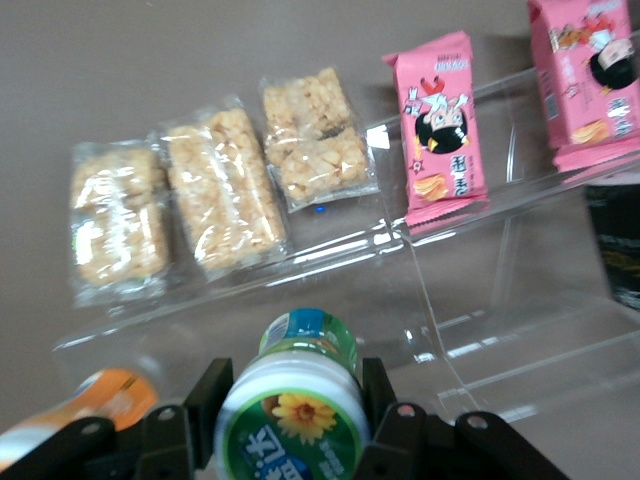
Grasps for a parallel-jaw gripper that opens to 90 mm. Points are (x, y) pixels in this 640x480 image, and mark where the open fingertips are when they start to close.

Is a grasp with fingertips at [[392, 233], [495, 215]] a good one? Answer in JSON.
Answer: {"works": false, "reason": "off_balance"}

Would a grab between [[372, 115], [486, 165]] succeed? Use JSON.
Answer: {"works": true}

